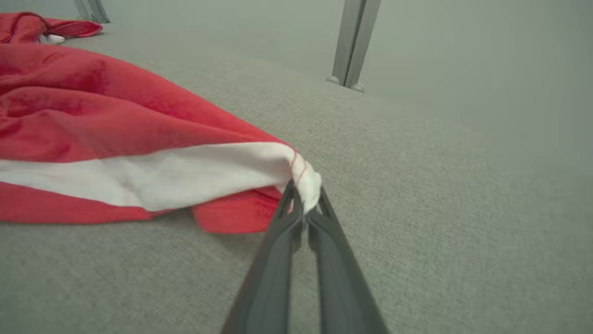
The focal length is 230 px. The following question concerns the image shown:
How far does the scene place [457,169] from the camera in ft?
0.729

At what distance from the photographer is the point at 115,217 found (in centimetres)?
15.8

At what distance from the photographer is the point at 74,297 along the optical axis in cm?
12.9

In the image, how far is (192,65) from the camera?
326mm

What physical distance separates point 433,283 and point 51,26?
0.629 meters

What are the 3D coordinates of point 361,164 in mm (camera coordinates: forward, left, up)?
(211, -60, 1)

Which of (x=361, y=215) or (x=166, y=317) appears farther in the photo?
(x=361, y=215)

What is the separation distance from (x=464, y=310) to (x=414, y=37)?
52.4 centimetres

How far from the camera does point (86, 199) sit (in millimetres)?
163

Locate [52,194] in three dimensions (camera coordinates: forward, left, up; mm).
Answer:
(163, 181, -22)

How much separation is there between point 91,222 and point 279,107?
0.197 metres

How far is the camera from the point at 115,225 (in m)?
0.158

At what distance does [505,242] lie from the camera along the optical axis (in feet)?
0.560

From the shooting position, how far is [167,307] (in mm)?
128

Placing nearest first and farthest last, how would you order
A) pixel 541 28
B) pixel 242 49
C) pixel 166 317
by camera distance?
pixel 166 317
pixel 541 28
pixel 242 49

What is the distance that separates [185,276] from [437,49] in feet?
1.935
